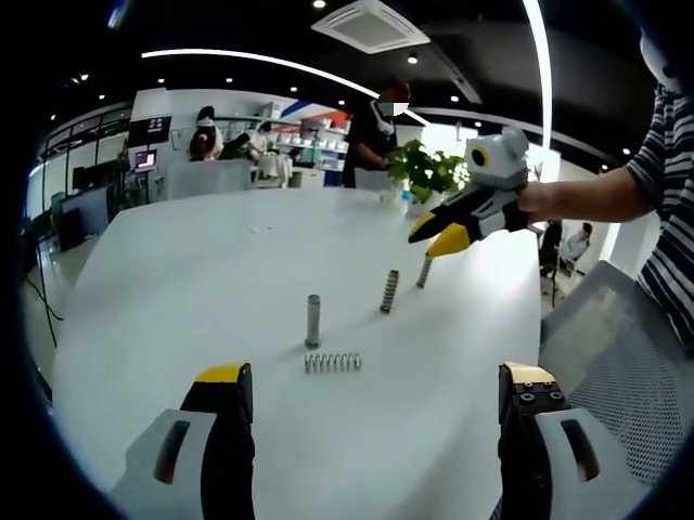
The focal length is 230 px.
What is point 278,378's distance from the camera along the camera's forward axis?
0.175 meters

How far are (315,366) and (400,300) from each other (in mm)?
172

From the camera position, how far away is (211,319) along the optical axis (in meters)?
0.217

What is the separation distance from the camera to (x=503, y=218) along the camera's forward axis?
0.225 m

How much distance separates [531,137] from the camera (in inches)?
114.96

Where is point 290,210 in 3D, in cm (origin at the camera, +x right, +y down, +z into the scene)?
(-24.8, -18.4, 71.0)

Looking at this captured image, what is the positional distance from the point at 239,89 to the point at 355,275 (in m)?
5.085

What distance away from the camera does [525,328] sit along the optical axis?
0.993 feet

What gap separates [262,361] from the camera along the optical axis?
0.614 feet

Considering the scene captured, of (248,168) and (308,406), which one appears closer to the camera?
(308,406)

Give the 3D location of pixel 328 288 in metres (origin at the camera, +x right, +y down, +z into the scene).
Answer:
(-0.054, 0.032, 0.329)

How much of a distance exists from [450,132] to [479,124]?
720 mm

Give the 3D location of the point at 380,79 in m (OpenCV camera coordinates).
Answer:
(0.278, -3.591, 3.311)

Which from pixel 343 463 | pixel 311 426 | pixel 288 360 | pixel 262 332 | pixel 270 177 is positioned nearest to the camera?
pixel 343 463

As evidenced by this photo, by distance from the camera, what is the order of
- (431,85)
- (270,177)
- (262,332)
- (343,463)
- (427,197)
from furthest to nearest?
(431,85)
(270,177)
(427,197)
(262,332)
(343,463)

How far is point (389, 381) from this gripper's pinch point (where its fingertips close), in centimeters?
9.6

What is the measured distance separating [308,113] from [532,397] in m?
5.729

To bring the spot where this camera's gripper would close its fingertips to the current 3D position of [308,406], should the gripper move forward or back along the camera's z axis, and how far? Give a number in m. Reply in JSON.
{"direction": "forward", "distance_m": 0.041}

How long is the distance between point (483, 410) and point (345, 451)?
0.135m

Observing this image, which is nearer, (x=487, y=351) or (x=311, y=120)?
(x=487, y=351)

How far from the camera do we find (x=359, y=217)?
763mm

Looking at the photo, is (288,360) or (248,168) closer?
(288,360)

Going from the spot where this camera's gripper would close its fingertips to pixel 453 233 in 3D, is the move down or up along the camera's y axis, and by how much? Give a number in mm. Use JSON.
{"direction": "up", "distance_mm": 94}

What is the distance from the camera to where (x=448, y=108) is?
3.486 meters

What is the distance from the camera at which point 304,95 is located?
12.725ft

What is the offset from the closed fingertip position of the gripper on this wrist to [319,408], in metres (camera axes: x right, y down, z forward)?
(-0.041, 0.057, 0.042)

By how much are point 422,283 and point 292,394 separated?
0.271 metres
